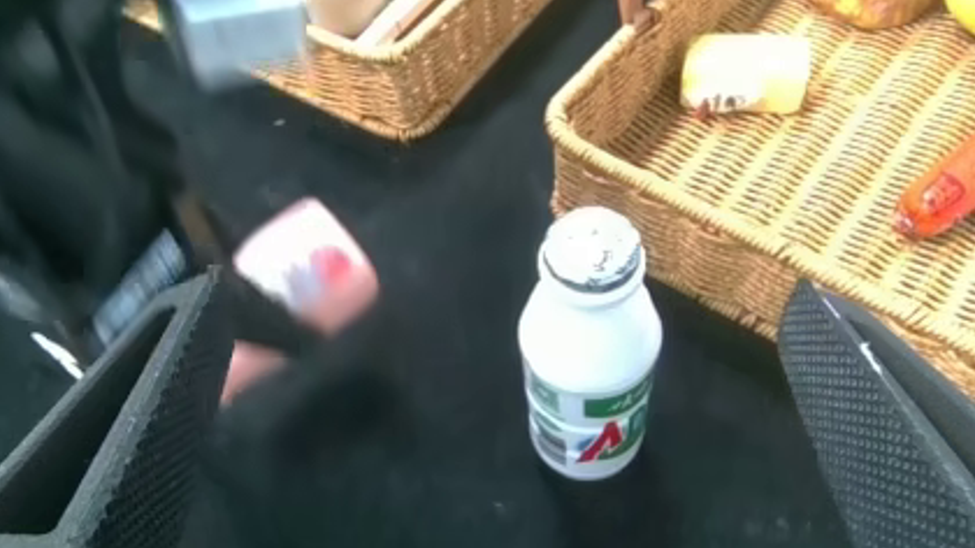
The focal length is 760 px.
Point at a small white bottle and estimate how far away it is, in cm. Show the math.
Position in the image: (593, 377)
Endpoints: (518, 344), (660, 344)
Size in pixels = 660 - 518 = 142 px
Actual size ≈ 5.0 cm
Distance = focal length × actual size / size in pixels = 760 × 5.0 / 142 = 26.8 cm
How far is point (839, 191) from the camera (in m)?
0.391
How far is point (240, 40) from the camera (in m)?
0.236
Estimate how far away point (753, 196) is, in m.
0.398
